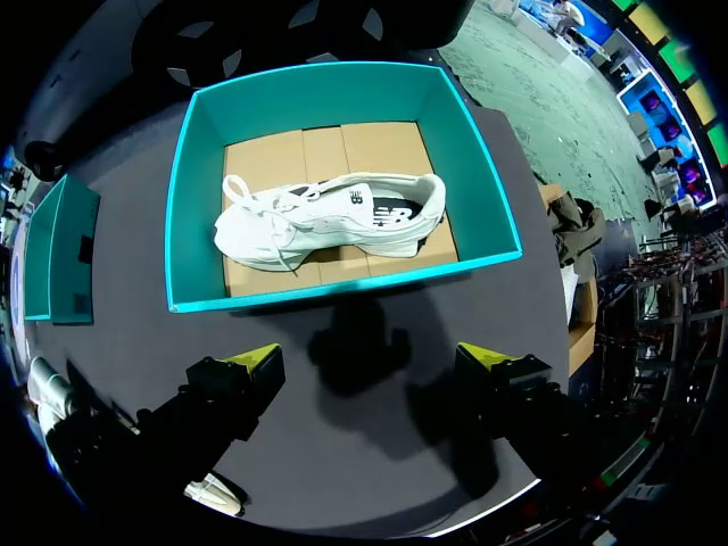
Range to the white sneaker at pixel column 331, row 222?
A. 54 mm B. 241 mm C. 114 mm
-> B.
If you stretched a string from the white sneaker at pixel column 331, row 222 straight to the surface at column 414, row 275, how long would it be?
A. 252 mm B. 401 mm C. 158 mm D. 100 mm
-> D.
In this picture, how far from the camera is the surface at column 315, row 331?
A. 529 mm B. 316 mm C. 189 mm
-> B.
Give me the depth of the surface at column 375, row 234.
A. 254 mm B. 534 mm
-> A.
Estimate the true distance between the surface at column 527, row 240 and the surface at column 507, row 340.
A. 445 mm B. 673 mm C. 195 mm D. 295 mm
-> C.
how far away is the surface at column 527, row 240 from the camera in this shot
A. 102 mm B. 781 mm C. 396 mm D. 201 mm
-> C.
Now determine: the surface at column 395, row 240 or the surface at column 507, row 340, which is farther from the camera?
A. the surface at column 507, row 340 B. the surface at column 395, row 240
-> A.
